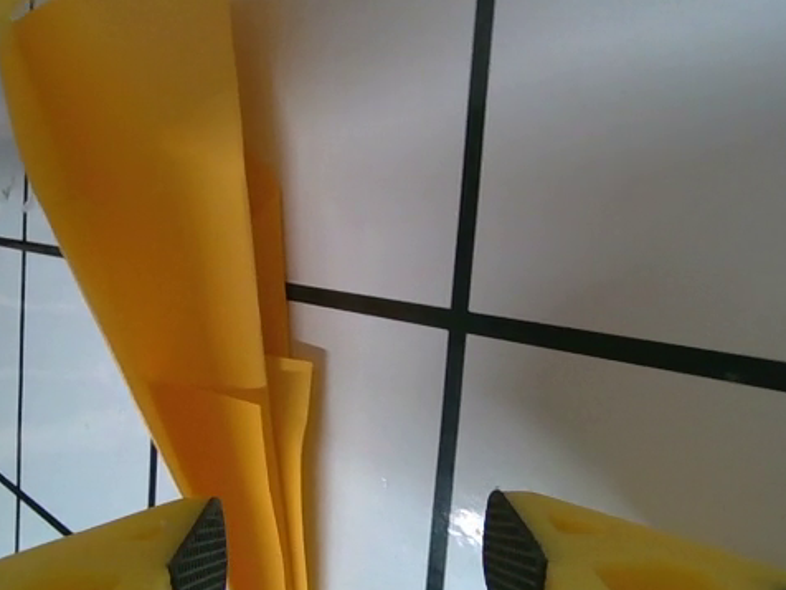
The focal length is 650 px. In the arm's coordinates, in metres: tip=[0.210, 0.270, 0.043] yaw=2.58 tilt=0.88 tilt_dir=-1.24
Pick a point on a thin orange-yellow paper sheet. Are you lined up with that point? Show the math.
Thin orange-yellow paper sheet: at (119, 70)
Spot straight below the gripper: (480, 483)
Gap right in the image ≈ -0.081 m
Gap up in the image ≈ 0.092 m
Image right, in the arm's axes = (cos(yaw), sin(yaw)) = (cos(2.58), sin(2.58)) = (-0.846, 0.533)
Image up, in the arm's axes = (-sin(yaw), cos(yaw)) = (-0.533, -0.846)
Move = gap right · image right + gap up · image up = -0.081 · (-0.846, 0.533) + 0.092 · (-0.533, -0.846) = (0.019, -0.121) m
Goal = tip + move = (0.210, 0.270) + (0.019, -0.121) = (0.229, 0.149) m
Distance to move = √(0.019² + (-0.121)²) = 0.122 m
Lined up (within 0.02 m)? 0.122 ≥ 0.02, so no
